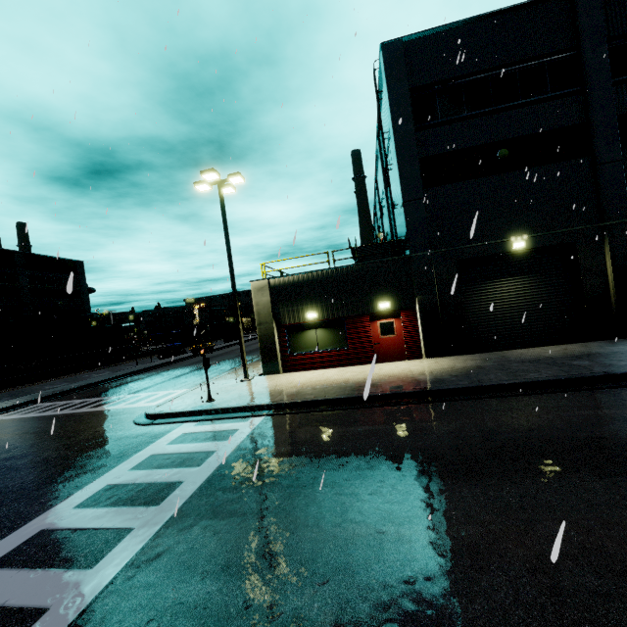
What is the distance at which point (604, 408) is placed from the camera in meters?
7.29

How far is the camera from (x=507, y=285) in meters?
14.5

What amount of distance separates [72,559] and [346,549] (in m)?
4.03

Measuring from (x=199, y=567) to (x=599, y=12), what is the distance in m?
22.7

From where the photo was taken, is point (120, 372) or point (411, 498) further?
point (120, 372)

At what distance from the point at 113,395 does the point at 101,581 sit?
16.5m

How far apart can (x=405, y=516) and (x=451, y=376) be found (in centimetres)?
728

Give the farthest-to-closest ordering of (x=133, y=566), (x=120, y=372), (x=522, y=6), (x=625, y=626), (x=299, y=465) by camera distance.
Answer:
(x=120, y=372) > (x=522, y=6) > (x=299, y=465) > (x=133, y=566) > (x=625, y=626)

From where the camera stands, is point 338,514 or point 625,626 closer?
point 625,626

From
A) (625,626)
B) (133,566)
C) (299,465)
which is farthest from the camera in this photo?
(299,465)

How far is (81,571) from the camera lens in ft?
14.2

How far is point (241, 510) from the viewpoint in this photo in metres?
5.24

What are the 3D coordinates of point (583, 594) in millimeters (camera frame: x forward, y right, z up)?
(3090, 2660, -2766)

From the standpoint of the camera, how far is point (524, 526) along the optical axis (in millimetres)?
4055

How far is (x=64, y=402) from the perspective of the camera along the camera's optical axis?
59.1ft

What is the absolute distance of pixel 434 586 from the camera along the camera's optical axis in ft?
11.1

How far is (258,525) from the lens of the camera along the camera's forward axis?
4801 mm

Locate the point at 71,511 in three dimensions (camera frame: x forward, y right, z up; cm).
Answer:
(595, -460, -376)

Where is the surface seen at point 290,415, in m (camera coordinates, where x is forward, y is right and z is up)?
(9.88, -0.73, -3.23)

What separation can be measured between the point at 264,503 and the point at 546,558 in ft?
13.0

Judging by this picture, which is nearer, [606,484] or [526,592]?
[526,592]

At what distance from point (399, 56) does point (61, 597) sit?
2013cm

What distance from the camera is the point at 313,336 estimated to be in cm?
1597
